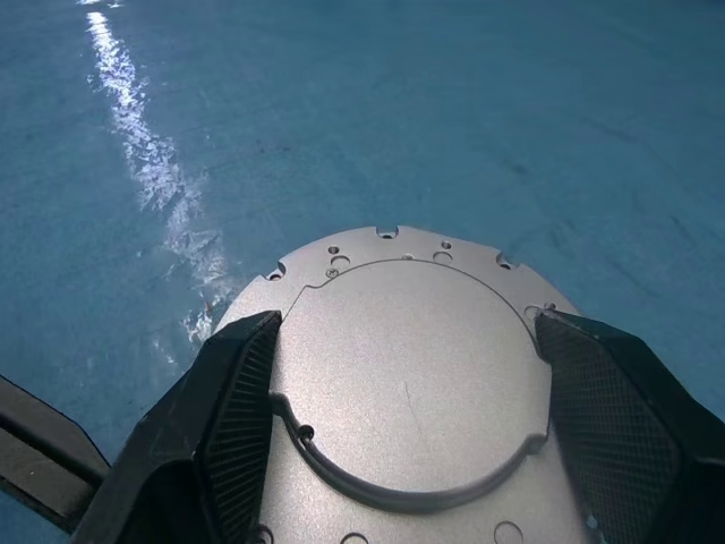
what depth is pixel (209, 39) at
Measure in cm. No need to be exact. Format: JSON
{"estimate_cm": 26}
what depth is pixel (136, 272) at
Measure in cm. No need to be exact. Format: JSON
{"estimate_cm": 16}
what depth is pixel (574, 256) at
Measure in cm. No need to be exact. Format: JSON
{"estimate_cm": 17}
